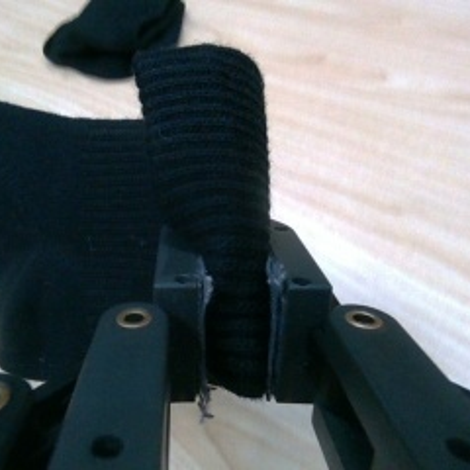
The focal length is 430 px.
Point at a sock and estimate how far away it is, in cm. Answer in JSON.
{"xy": [120, 26], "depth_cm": 29.6}
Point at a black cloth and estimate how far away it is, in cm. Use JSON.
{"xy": [61, 167], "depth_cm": 13.2}
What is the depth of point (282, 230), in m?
0.103
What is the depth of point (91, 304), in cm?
13.1
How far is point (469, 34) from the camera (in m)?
0.267
